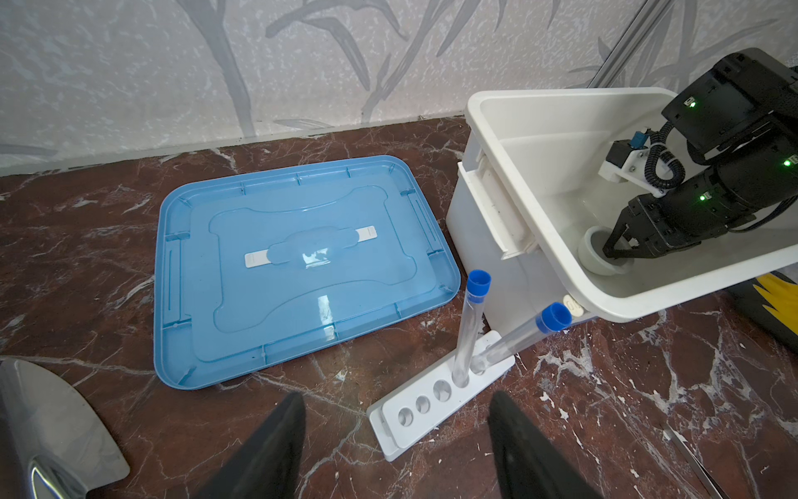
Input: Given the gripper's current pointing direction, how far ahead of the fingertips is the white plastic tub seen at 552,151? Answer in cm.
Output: 34.0 centimetres
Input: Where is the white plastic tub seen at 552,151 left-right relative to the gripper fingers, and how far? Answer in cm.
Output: right: 22.1 centimetres
